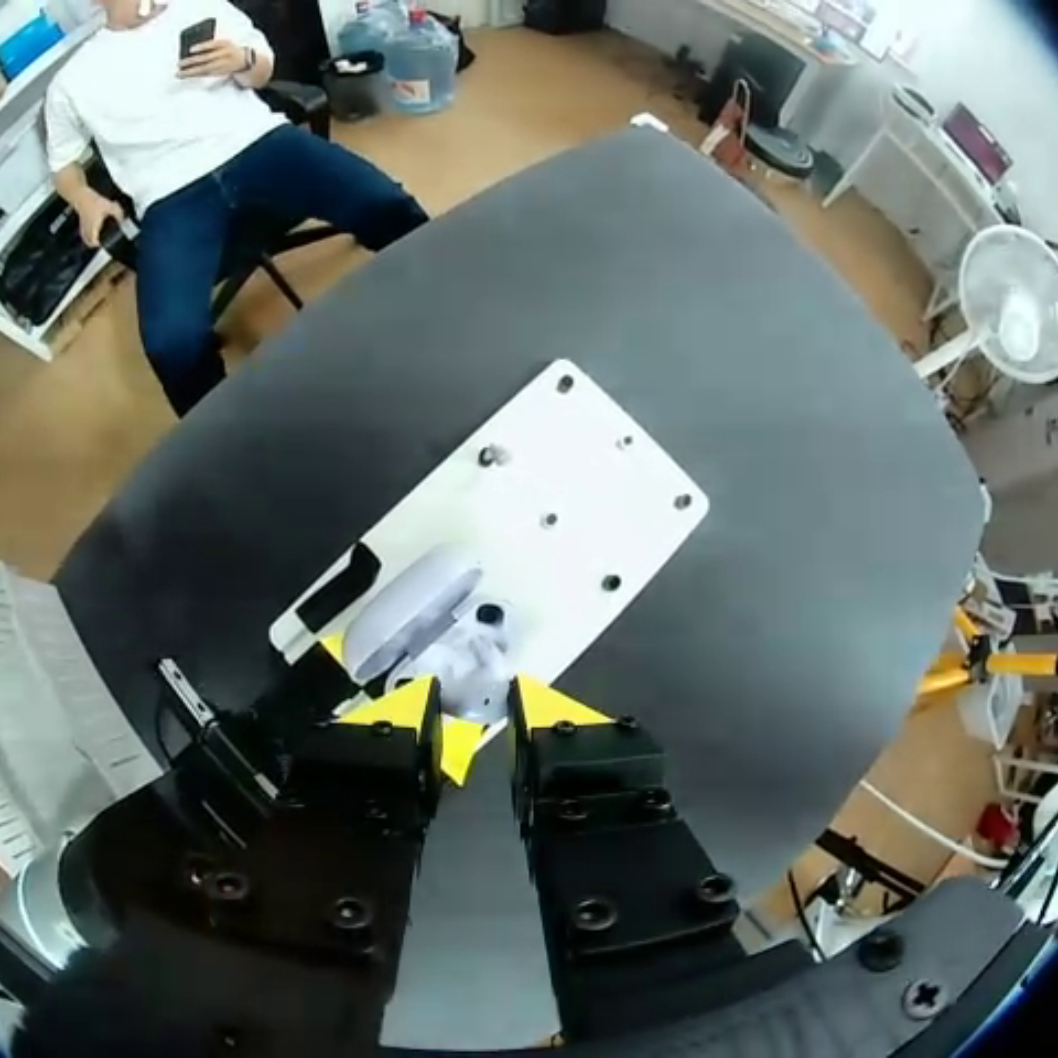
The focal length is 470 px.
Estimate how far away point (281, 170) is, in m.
0.660
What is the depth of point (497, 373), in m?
0.341
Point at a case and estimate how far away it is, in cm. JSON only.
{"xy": [419, 613], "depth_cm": 12.8}
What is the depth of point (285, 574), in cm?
31.2
